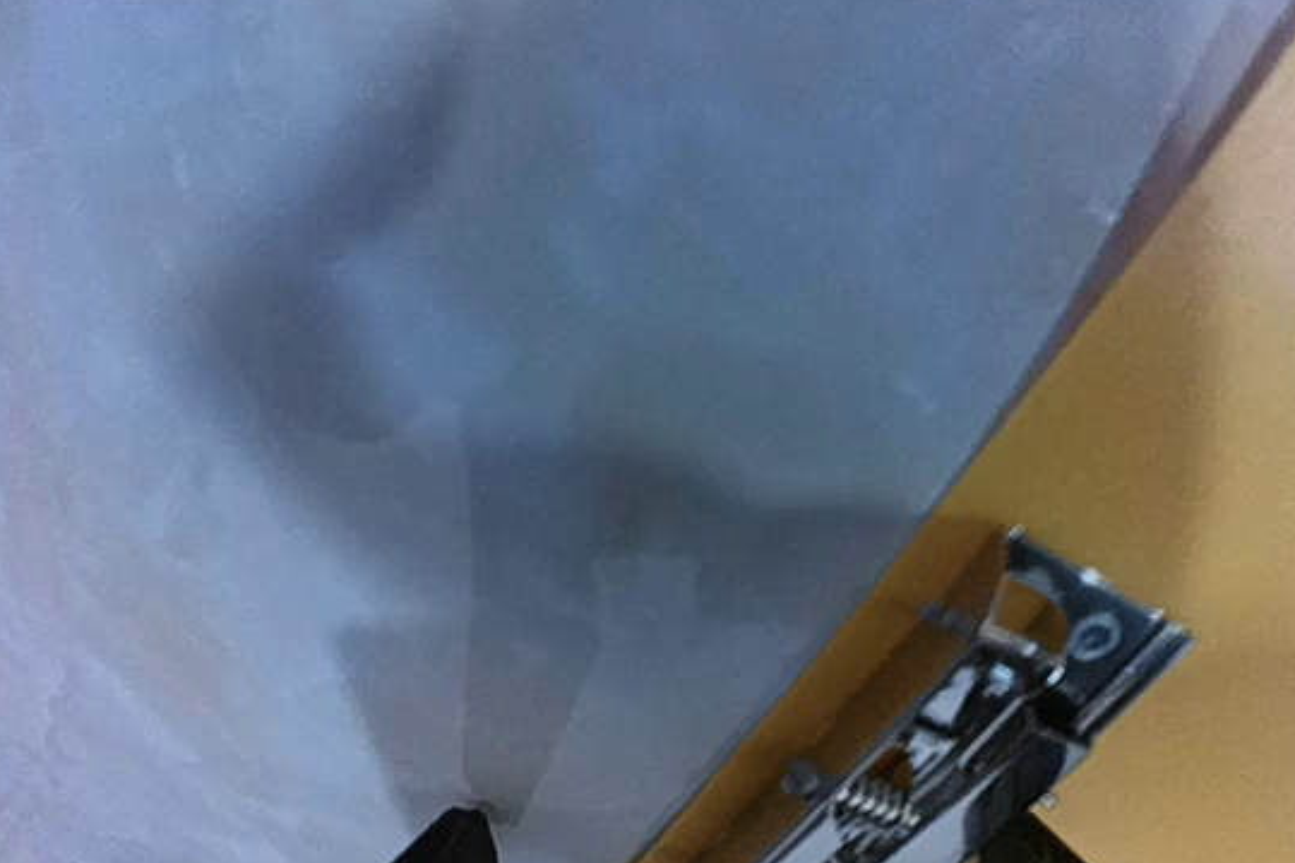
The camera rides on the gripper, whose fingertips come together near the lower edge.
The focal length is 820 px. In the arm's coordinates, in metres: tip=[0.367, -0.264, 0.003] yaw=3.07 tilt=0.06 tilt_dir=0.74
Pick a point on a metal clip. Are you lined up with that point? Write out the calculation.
Metal clip: pixel (935, 796)
Going straight down, the gripper lands at: (736, 857)
Error right in the picture: about 0.021 m
Error up in the picture: about 0.021 m
Picture right, in the arm's axes = (cos(yaw), sin(yaw)) = (cos(3.07), sin(3.07)) = (-0.997, 0.072)
Picture up, in the arm's axes = (-sin(yaw), cos(yaw)) = (-0.072, -0.997)
Move = error right * picture right + error up * picture up = 0.021 * (-0.997, 0.072) + 0.021 * (-0.072, -0.997) = (-0.022, -0.019) m
Goal = tip + move = (0.367, -0.264) + (-0.022, -0.019) = (0.345, -0.283) m
Length of the move = sqrt((-0.022)^2 + (-0.019)^2) = 0.029 m
Lined up (within 0.02 m)? 0.029 >= 0.02, so no
